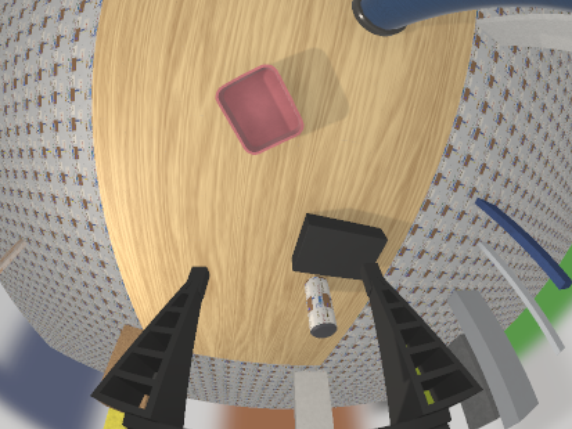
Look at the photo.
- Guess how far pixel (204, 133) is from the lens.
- Looking through the camera, pixel (204, 133) is about 13.6 in away.
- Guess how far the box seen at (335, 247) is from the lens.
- Looking through the camera, the box seen at (335, 247) is about 16.4 in away.
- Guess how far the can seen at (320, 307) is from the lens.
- Looking through the camera, the can seen at (320, 307) is about 16.9 in away.
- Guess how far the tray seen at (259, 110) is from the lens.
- Looking through the camera, the tray seen at (259, 110) is about 13.0 in away.
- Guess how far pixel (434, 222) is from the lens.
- Looking through the camera, pixel (434, 222) is about 51.7 in away.
